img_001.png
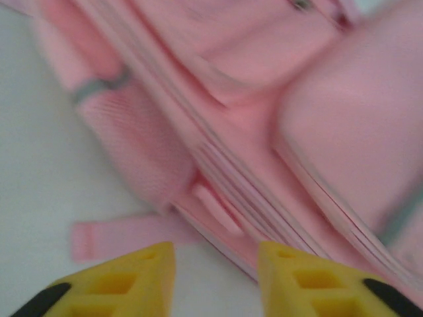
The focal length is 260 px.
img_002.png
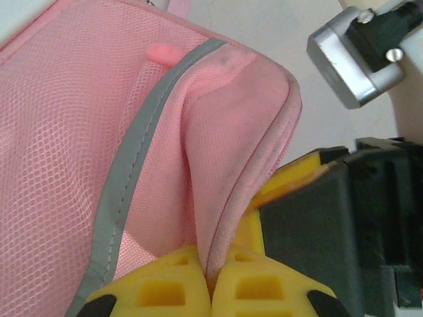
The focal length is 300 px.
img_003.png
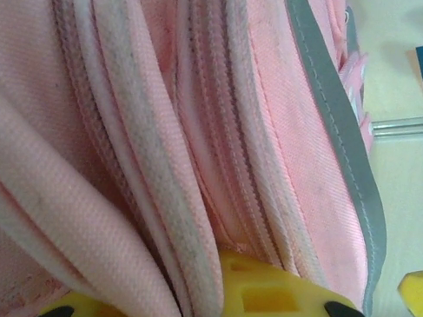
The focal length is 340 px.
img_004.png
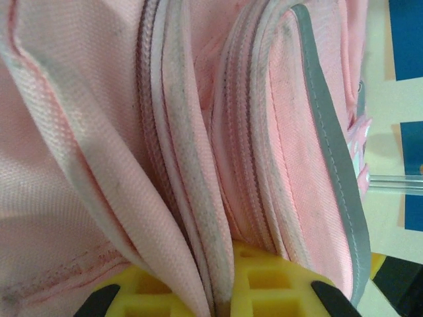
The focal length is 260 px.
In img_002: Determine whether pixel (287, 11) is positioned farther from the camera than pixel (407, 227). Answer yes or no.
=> yes
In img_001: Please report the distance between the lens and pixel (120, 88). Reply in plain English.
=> From where the picture was taken, pixel (120, 88) is about 6.3 inches away.
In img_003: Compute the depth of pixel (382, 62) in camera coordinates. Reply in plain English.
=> From the lens, pixel (382, 62) is about 23.5 inches away.
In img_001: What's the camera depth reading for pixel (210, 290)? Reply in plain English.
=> The depth of pixel (210, 290) is 7.7 inches.
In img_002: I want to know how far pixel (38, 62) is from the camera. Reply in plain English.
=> The range from the camera to pixel (38, 62) is 6.0 inches.
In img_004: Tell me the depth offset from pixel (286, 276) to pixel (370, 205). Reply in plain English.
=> Measured from the camera, pixel (370, 205) sits behind pixel (286, 276) by 26.8 inches.
